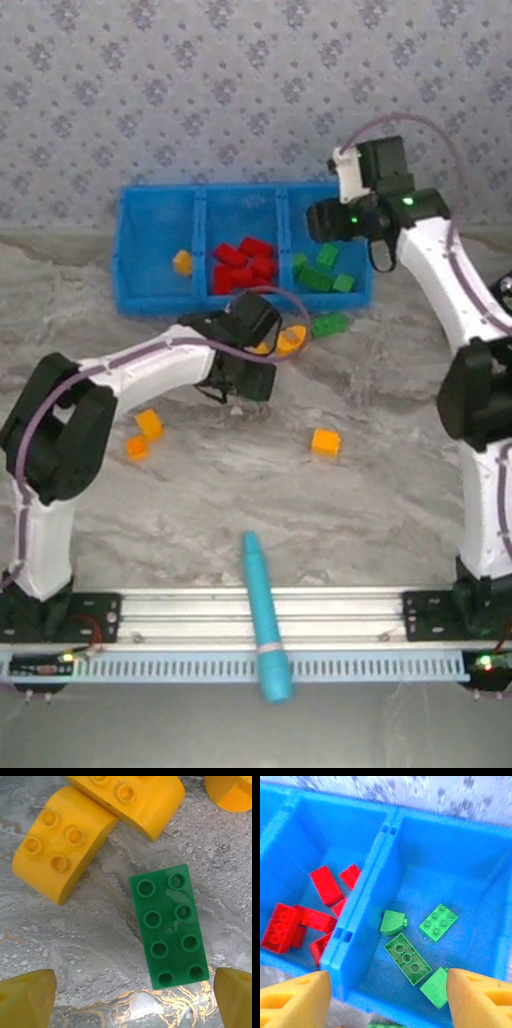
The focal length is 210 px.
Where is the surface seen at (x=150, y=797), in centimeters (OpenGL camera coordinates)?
(1.2, 5.3, -10.4)

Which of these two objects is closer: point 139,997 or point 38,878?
point 38,878

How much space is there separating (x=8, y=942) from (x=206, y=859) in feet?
0.44

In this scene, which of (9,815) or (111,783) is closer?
(111,783)

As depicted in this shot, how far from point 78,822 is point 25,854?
0.03m

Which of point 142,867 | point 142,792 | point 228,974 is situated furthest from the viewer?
point 142,867

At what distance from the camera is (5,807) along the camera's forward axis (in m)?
0.13

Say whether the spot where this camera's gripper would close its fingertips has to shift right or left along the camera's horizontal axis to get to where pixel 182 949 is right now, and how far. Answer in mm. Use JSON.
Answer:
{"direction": "right", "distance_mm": 26}

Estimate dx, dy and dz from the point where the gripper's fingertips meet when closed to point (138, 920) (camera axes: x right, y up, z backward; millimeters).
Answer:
(3, 26, -16)

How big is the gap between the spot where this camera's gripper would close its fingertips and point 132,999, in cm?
4.8

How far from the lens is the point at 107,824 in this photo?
0.11 m

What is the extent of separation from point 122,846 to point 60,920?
60 millimetres

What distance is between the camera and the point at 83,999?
134 mm

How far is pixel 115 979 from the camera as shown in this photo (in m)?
0.13

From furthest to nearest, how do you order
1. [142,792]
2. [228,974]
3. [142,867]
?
1. [142,867]
2. [142,792]
3. [228,974]

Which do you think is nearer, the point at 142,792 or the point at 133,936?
the point at 142,792

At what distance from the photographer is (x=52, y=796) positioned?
0.11 metres

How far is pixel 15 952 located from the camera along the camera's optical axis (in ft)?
0.44

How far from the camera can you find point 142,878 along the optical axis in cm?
10.6

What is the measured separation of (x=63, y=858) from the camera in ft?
0.34

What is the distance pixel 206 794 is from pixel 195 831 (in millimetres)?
22

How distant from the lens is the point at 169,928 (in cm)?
10.7

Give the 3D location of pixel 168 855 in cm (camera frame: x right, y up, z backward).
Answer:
(2.6, 2.8, -12.4)

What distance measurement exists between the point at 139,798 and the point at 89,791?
1.04 inches

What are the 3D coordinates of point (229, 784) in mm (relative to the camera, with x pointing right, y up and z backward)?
(51, 58, -99)

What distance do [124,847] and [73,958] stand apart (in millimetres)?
77

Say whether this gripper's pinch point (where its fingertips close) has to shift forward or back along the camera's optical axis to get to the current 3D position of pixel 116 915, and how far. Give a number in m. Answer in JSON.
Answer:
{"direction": "forward", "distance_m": 0.036}
